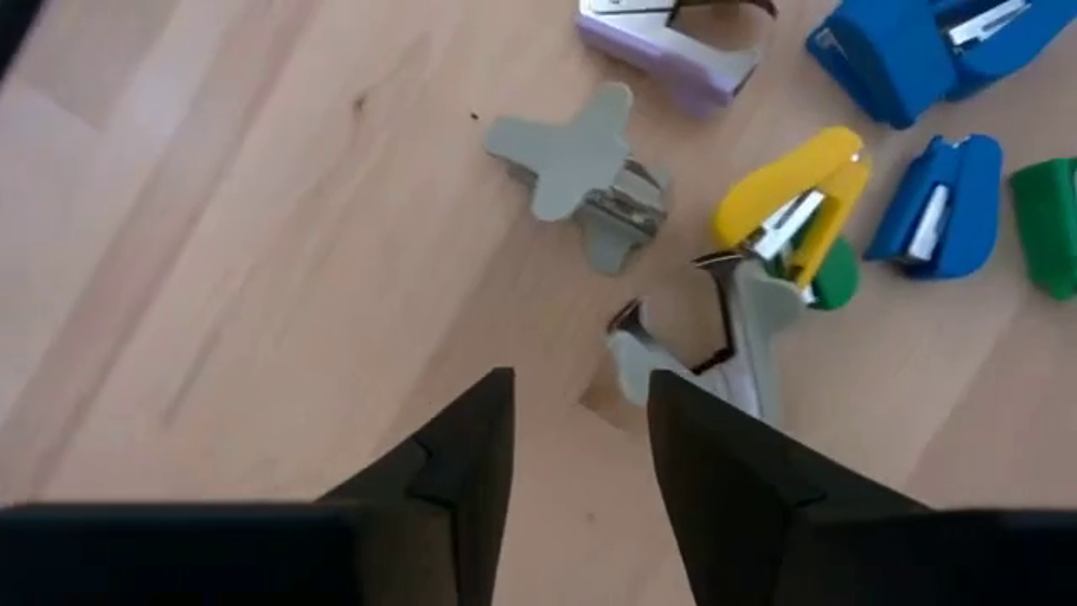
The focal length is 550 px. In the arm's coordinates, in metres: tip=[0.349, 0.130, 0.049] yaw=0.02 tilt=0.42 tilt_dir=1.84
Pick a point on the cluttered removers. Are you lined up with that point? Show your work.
Cluttered removers: at (579, 169)
Going straight down, the gripper lands at: (593, 371)
Offset right in the picture ≈ -0.002 m
Offset up in the picture ≈ 0.052 m
Picture right, in the arm's axes = (cos(yaw), sin(yaw)) = (cos(0.02), sin(0.02)) = (1.000, 0.020)
Picture up, in the arm's axes = (-sin(yaw), cos(yaw)) = (-0.020, 1.000)
Move = offset right × picture right + offset up × picture up = -0.002 × (1.000, 0.020) + 0.052 × (-0.020, 1.000) = (-0.003, 0.052) m
Goal = tip + move = (0.349, 0.130) + (-0.003, 0.052) = (0.346, 0.182) m
Distance to move = √((-0.003)² + 0.052²) = 0.052 m
Lined up (within 0.02 m)? 0.052 ≥ 0.02, so no
